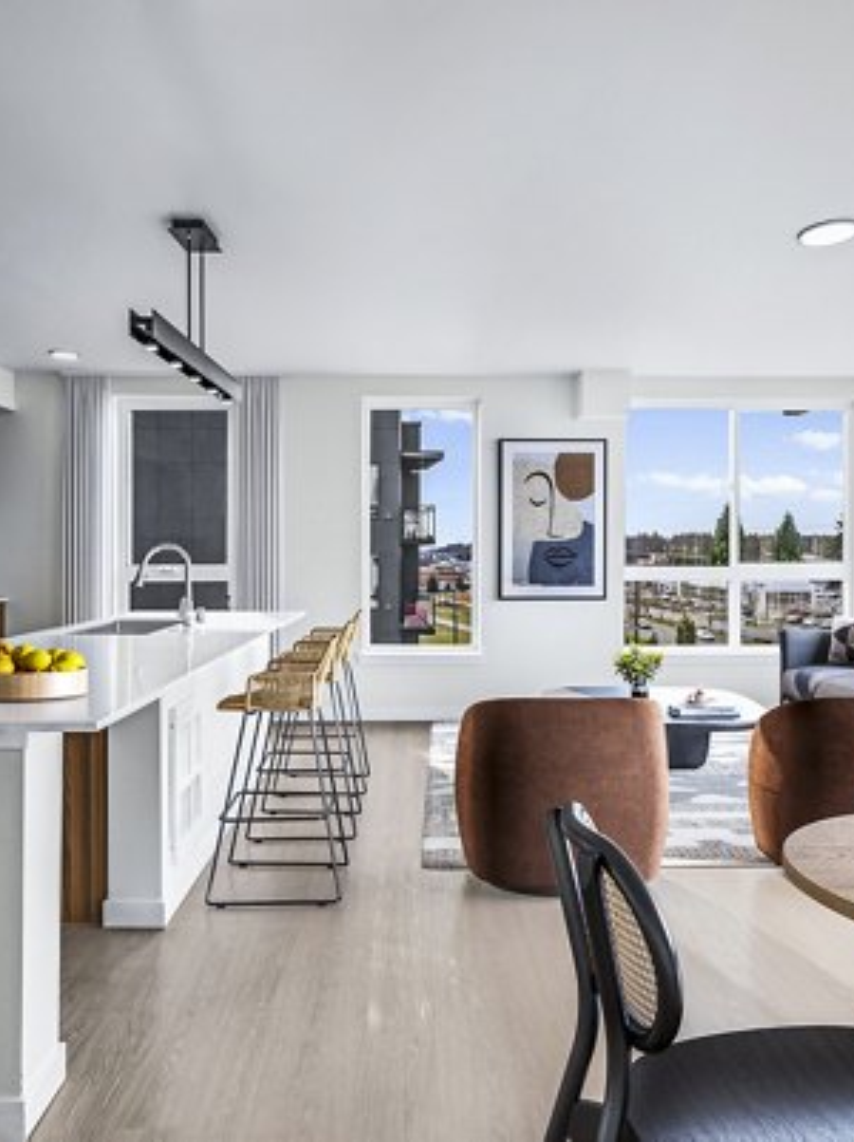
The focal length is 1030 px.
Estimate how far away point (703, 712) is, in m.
5.383
